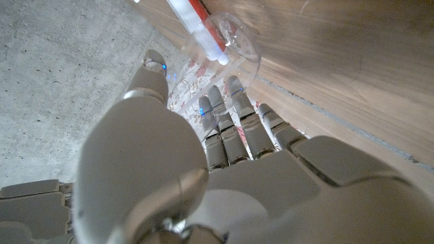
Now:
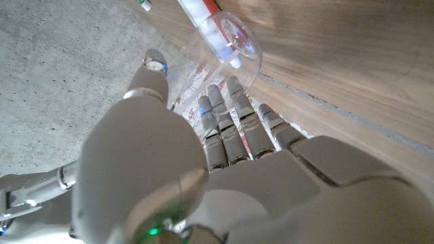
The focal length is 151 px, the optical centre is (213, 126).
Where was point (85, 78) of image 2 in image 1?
[72, 68]
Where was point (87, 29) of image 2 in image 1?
[72, 17]
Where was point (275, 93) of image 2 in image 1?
[261, 89]
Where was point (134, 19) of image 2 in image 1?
[123, 9]
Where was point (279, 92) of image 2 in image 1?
[265, 88]
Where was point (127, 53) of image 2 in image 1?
[116, 43]
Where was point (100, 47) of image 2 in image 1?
[87, 37]
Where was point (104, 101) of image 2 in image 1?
[92, 92]
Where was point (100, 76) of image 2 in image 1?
[87, 66]
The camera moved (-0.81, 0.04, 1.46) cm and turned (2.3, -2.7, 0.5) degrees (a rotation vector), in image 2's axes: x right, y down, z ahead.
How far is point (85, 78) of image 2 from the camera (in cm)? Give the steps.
Match in image 1: (72, 68)
Lens distortion: small, but non-square pixels can throw off triangulation
Estimated depth ≈ 62.9 cm
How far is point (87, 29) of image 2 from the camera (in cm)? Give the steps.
Match in image 1: (72, 17)
Lens distortion: small, but non-square pixels can throw off triangulation
Estimated depth ≈ 56.3 cm
